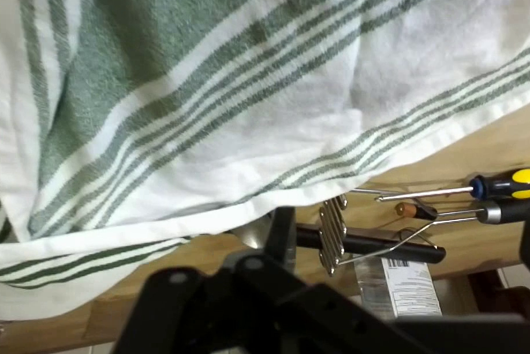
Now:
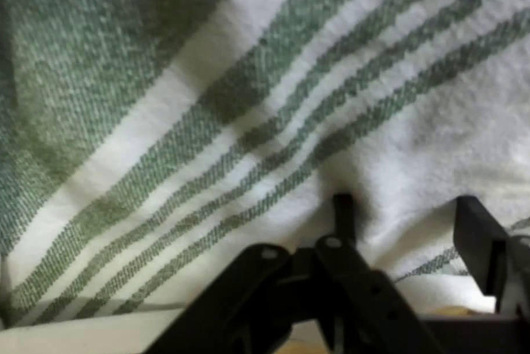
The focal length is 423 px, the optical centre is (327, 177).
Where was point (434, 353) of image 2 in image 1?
on the gripper
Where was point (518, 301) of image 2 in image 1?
on the gripper
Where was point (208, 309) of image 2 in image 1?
on the gripper
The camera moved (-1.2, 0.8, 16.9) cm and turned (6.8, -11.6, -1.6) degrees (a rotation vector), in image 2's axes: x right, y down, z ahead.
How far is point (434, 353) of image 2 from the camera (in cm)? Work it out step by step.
Same point in image 1: it moves with the camera, so can't triangulate
Depth by eye ≈ 7.4 cm
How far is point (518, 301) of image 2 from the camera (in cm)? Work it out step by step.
Same point in image 1: it moves with the camera, so can't triangulate
Depth by eye ≈ 9.8 cm
